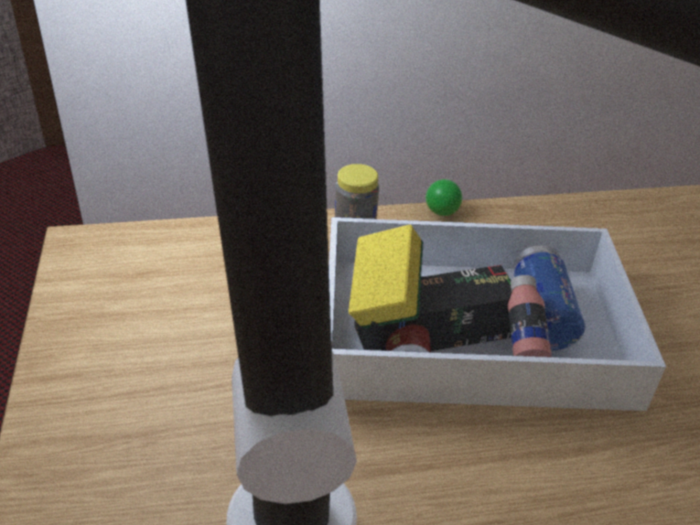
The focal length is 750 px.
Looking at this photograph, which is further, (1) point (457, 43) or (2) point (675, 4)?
(1) point (457, 43)

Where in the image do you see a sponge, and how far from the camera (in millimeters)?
(387,277), 878 millimeters

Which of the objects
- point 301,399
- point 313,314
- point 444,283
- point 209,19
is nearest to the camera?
point 209,19

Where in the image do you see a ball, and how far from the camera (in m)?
(444,198), 1.143 m

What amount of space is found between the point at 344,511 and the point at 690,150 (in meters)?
1.243

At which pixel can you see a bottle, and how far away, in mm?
(528, 319), 870 mm

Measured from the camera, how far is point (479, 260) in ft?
3.516

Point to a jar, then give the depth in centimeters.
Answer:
[554, 294], 93.5 centimeters

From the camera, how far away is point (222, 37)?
390 millimetres

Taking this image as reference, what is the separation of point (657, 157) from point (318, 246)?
1318 mm

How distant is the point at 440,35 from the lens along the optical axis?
1.348 metres

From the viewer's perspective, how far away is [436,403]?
0.882 metres

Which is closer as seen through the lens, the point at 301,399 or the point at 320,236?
the point at 320,236

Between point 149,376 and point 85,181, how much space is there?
63.9cm

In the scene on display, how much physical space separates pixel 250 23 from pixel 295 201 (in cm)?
11.4

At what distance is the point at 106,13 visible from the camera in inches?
48.15

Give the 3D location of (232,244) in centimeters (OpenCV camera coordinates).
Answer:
(-7.5, -1.1, 48.3)

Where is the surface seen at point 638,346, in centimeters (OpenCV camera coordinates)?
(34.4, 10.0, 90.1)

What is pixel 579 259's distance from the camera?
3.506 ft

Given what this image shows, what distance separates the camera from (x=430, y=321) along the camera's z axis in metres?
0.909

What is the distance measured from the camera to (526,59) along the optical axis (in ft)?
4.620
